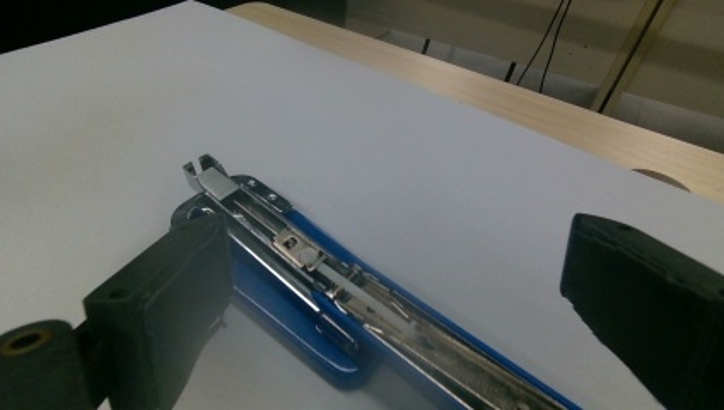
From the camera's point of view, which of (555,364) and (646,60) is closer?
(555,364)

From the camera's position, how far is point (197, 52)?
1.211 ft

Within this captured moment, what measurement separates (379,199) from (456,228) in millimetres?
49

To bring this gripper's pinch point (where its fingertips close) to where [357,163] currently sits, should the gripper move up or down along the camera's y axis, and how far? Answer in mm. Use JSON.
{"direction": "up", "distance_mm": 34}

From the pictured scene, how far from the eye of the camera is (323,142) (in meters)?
0.267

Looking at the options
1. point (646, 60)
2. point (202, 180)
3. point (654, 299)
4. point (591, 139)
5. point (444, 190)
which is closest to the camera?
point (654, 299)

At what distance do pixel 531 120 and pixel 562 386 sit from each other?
240 millimetres

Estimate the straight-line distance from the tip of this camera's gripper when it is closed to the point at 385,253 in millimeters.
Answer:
89

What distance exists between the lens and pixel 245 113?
0.292 metres

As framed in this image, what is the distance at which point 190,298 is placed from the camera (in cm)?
7.2

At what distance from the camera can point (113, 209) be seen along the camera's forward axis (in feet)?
0.721

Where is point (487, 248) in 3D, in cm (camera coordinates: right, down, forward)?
(6.8, 2.4, 20.1)

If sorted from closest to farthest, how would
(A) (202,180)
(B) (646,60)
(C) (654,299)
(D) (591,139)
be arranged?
1. (C) (654,299)
2. (A) (202,180)
3. (D) (591,139)
4. (B) (646,60)

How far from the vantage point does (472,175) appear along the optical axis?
0.243 metres

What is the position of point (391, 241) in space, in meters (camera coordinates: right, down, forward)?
(0.017, 0.021, 0.205)

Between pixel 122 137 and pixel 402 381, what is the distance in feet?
0.838

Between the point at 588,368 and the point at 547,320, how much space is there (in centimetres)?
2.4

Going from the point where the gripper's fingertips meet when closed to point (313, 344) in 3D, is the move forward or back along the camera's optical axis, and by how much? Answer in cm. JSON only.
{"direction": "forward", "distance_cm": 4.1}

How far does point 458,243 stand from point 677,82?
4.251ft

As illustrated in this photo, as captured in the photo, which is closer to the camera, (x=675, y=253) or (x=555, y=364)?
(x=675, y=253)

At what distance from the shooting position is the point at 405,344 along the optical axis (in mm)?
131

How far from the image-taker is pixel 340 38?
1.466 ft

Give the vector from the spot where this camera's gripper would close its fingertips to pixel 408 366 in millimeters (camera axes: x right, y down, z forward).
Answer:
(8, 50, 16)

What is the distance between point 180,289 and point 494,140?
247 millimetres

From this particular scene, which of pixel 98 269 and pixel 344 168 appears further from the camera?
pixel 344 168

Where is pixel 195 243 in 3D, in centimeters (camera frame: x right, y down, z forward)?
(-3.4, 0.8, 7.7)

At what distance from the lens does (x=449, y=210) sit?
0.723 ft
